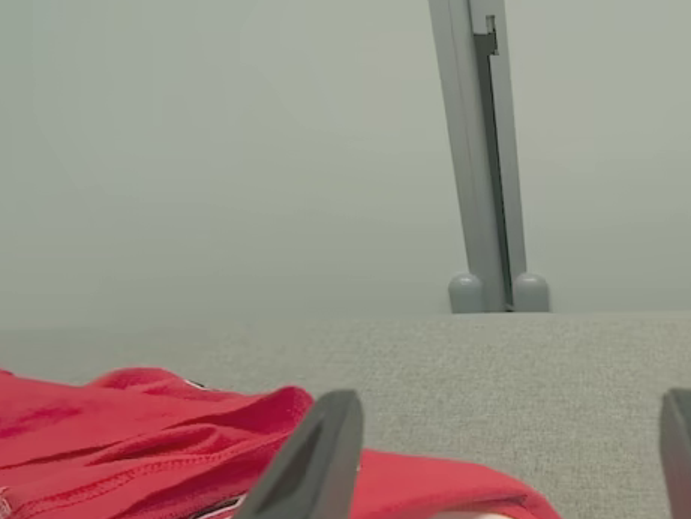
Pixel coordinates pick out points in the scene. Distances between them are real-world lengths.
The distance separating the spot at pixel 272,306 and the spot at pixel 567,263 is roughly 0.362 m.
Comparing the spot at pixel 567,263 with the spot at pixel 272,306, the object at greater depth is the spot at pixel 272,306.
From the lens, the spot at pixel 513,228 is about 0.783 m away.
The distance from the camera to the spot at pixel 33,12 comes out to 0.847 m.
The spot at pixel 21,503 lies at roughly 0.280 m from the camera.
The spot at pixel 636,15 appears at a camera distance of 0.649 m.
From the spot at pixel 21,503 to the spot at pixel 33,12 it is 0.685 m.
